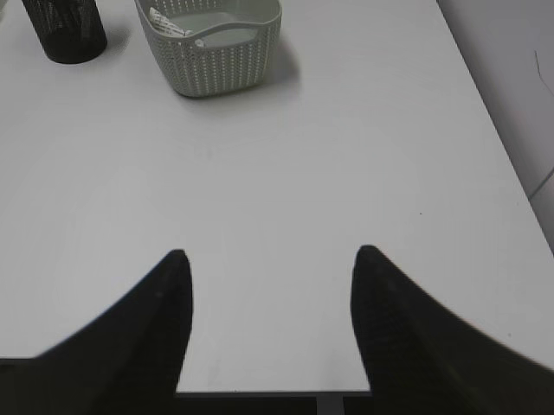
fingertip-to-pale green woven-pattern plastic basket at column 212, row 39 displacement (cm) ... left: 6.0, then up: 3.3, then forward: 38.8
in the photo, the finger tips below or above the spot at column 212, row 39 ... below
